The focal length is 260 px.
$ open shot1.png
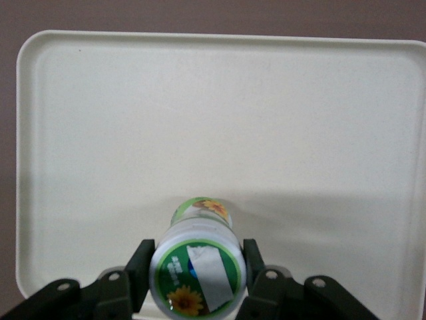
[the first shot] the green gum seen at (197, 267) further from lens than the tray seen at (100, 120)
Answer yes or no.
No.
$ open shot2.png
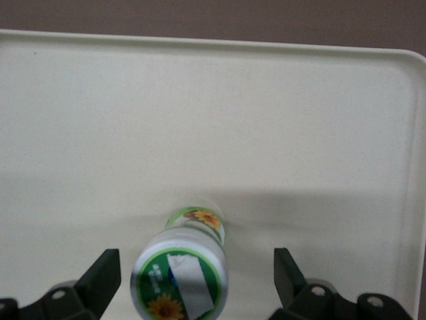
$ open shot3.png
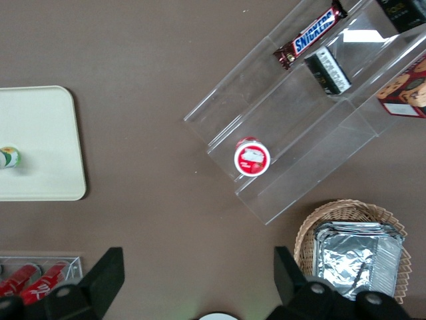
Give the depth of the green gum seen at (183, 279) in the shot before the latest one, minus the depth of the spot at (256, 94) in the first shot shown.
-11.0 centimeters.
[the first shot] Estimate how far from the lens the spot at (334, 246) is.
24.1 centimeters.
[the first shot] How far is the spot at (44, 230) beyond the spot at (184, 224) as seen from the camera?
11.9 centimeters.
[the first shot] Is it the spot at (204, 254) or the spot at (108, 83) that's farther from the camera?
The spot at (108, 83).
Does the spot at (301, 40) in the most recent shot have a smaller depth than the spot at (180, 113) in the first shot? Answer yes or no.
No.
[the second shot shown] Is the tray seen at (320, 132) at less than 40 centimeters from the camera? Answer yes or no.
Yes.
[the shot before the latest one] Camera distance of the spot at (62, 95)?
22.3 centimeters.
